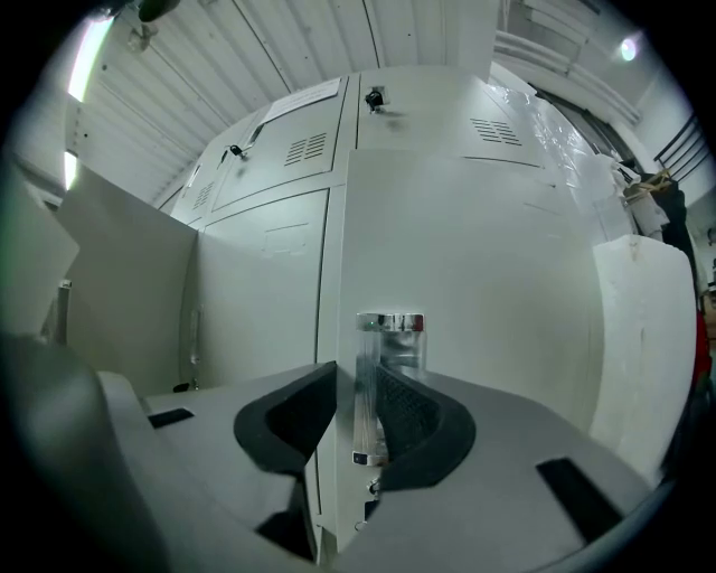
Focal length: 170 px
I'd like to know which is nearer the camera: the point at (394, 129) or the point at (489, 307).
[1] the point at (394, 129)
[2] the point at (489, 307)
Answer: [2] the point at (489, 307)
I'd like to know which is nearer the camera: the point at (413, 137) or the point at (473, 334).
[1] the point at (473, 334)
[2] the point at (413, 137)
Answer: [1] the point at (473, 334)
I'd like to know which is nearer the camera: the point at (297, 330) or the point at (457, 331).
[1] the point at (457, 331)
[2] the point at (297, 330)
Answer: [1] the point at (457, 331)
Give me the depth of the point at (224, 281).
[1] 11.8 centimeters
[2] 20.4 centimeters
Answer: [2] 20.4 centimeters
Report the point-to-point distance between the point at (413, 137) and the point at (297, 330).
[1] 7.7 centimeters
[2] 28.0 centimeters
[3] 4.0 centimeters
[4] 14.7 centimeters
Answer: [2] 28.0 centimeters
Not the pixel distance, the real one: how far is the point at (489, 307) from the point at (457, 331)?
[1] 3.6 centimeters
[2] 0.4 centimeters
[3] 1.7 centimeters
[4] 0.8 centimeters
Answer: [1] 3.6 centimeters
